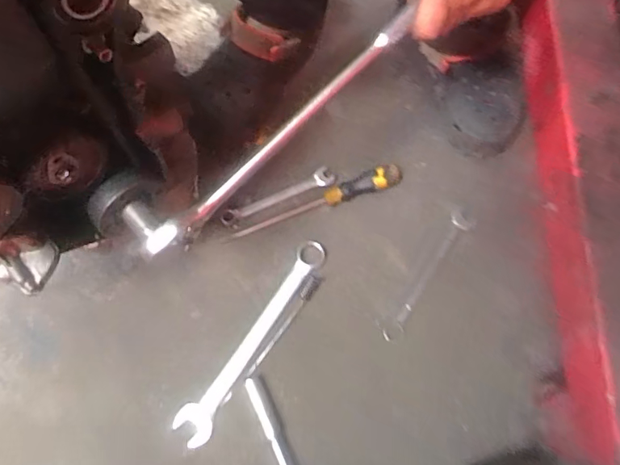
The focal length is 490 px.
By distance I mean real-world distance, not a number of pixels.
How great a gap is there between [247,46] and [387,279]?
0.36 metres

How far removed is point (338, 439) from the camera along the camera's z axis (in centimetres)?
59.0

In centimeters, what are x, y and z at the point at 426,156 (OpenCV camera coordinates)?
(15.9, -10.4, 68.2)

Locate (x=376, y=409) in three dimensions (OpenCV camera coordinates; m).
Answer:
(0.080, 0.213, 0.597)

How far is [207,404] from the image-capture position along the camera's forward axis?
23.12 inches

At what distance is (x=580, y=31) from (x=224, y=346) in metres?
0.54

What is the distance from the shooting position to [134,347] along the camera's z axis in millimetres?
617

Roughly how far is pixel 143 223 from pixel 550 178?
404mm

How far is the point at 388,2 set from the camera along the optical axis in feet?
2.38

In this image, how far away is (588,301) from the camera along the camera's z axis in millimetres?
476

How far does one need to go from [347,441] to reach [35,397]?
0.39 meters

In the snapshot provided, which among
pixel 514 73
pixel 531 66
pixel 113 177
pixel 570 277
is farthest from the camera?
pixel 514 73

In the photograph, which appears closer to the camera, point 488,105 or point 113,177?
point 113,177

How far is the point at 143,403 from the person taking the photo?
596 millimetres

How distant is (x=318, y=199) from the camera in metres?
0.66

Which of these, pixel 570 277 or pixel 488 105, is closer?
pixel 570 277

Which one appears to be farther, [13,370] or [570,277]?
[13,370]

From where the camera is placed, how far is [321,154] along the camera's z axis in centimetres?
68.9

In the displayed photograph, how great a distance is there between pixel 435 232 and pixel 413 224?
3.0 cm

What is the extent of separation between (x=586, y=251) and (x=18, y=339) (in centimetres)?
65.9

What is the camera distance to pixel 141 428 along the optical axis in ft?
1.93

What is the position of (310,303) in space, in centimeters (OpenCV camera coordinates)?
(0.0, 9.1, 62.6)

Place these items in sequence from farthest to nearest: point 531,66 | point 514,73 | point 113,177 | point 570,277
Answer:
point 514,73
point 531,66
point 570,277
point 113,177
